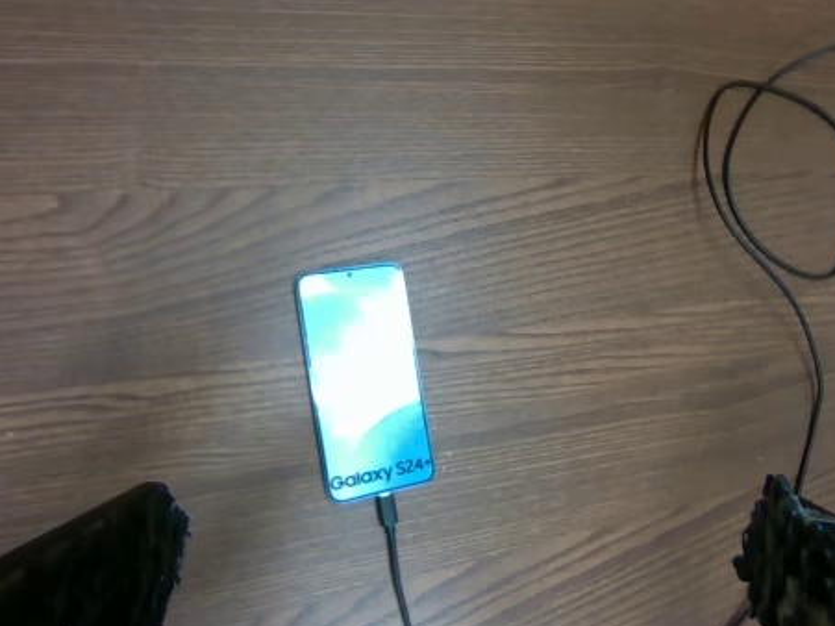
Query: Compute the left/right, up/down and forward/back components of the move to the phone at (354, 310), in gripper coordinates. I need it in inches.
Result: The gripper should go 3.3 inches left, 4.6 inches down and 12.1 inches forward.
